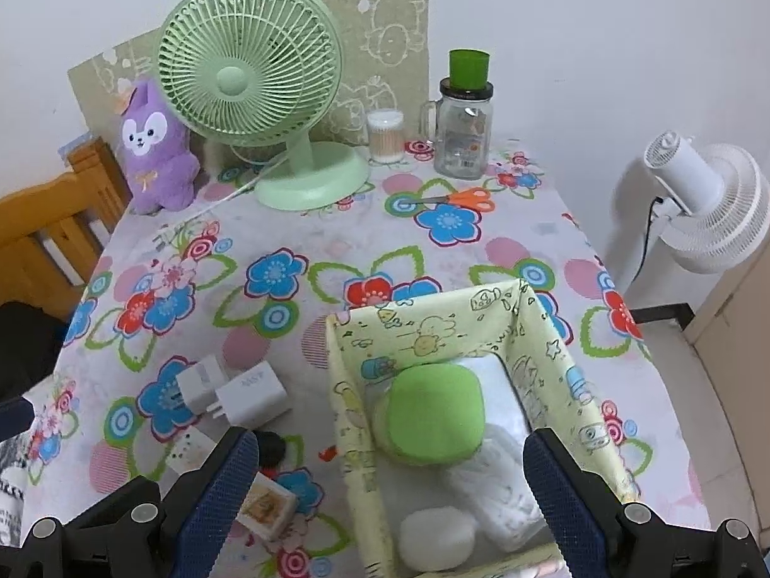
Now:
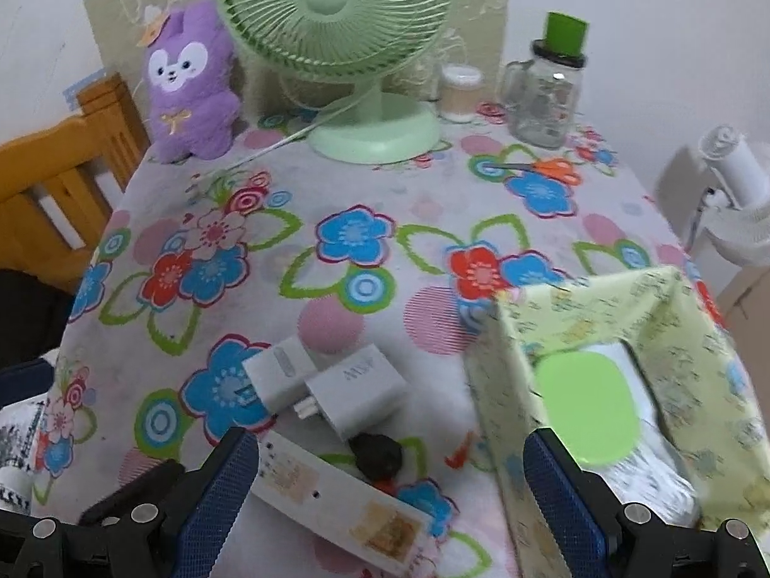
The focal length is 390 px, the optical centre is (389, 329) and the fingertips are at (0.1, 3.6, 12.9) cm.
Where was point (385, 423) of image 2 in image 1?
[274, 423]
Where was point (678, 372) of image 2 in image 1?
[530, 380]
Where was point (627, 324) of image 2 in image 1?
[489, 337]
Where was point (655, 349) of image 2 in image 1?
[513, 359]
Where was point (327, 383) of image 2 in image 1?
[229, 390]
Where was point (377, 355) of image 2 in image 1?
[267, 369]
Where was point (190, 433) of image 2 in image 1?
[142, 429]
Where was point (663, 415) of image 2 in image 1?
[529, 422]
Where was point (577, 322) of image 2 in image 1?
[418, 337]
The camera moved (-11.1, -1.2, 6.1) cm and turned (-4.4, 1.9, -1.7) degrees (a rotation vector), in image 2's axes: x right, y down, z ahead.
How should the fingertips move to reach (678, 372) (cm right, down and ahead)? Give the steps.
Match in image 1: (530, 380)
Lens distortion: too large to triangulate
Estimated depth ≈ 22.1 cm
Right of the camera ≈ 20.7 cm
Down from the camera ≈ 3.1 cm
Offset = (right, down, depth) - fingertips = (20.7, 3.1, 22.1) - (0.1, 3.6, 12.9) = (20.6, -0.5, 9.2) cm
Would the fingertips close on that exact spot? no
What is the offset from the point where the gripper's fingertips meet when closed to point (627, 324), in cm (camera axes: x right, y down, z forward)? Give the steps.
Match in image 1: (489, 337)
Lens distortion: too large to triangulate
Estimated depth ≈ 25.6 cm
Right of the camera ≈ 18.1 cm
Down from the camera ≈ -0.4 cm
Offset = (right, down, depth) - fingertips = (18.1, -0.4, 25.6) - (0.1, 3.6, 12.9) = (18.0, -4.0, 12.7) cm
Would the fingertips close on that exact spot? no
